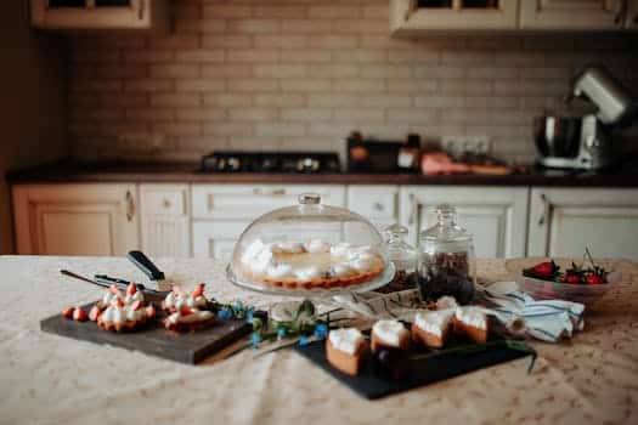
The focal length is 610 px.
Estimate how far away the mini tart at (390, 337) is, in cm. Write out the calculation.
Opposite edges: (370, 335), (410, 335)
Actual size ≈ 6.7 cm
Size in pixels = 410 − 370 = 40 px
Depth = focal length × actual size / size in pixels = 610 × 6.7 / 40 = 102.2 cm
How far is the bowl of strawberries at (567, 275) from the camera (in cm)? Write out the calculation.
Opposite edges: (518, 285), (614, 275)
Actual size ≈ 20.6 cm
Size in pixels = √((614 − 518)² + (285 − 275)²) = 97 px
Depth = focal length × actual size / size in pixels = 610 × 20.6 / 97 = 129.5 cm
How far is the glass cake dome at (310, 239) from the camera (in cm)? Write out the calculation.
Opposite edges: (227, 268), (394, 268)
Actual size ≈ 36.2 cm
Size in pixels = 394 − 227 = 167 px
Depth = focal length × actual size / size in pixels = 610 × 36.2 / 167 = 132.2 cm
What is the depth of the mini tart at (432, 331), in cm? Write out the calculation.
Opposite edges: (411, 328), (450, 328)
Actual size ≈ 6.9 cm
Size in pixels = 450 − 411 = 39 px
Depth = focal length × actual size / size in pixels = 610 × 6.9 / 39 = 107.9 cm
